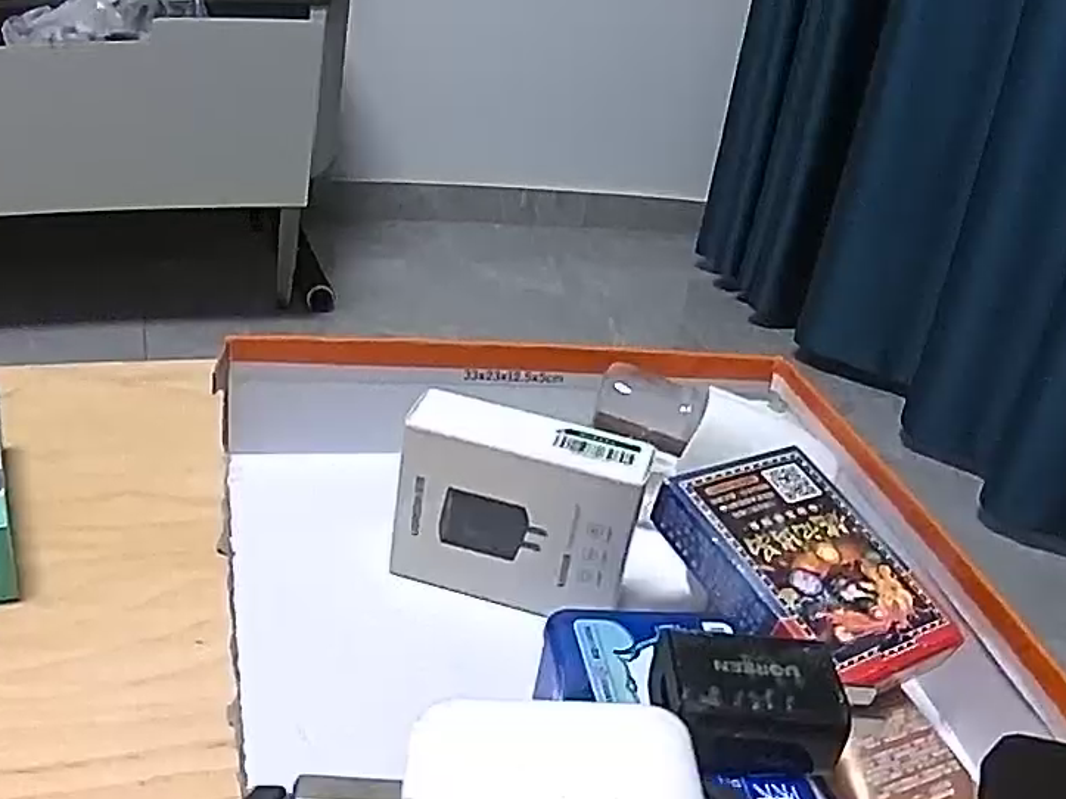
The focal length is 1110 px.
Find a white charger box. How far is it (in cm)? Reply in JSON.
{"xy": [524, 497], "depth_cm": 32.8}
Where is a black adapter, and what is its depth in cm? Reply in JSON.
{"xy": [748, 696], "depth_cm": 25.3}
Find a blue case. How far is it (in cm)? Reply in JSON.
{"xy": [605, 659], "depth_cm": 28.7}
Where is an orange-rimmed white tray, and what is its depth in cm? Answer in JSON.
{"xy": [354, 615], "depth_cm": 33.8}
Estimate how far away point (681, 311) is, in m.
1.63
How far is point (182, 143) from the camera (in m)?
1.16
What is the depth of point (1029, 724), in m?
0.29
